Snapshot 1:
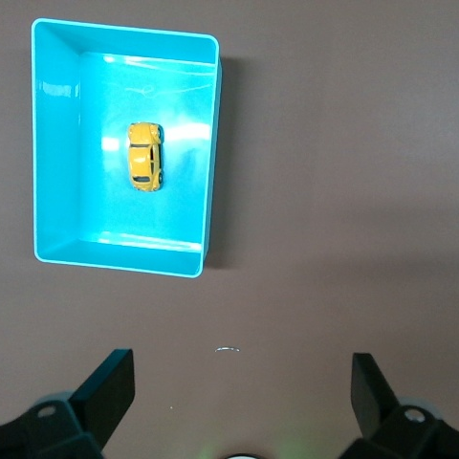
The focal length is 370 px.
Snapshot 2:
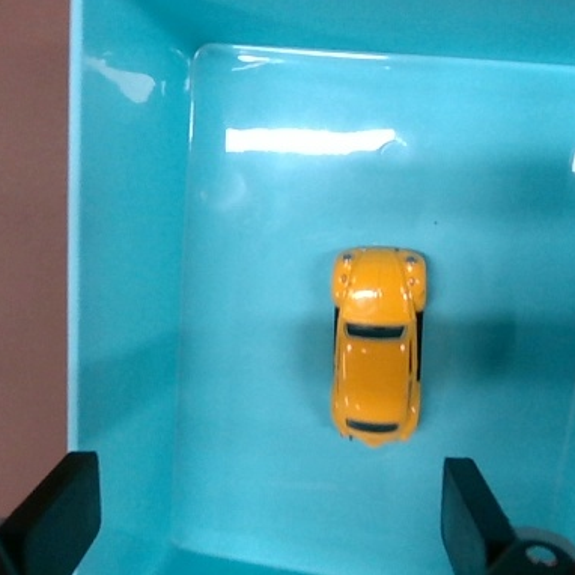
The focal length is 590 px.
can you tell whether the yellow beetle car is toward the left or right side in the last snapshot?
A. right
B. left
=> A. right
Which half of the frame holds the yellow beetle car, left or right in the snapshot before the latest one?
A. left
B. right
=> A. left
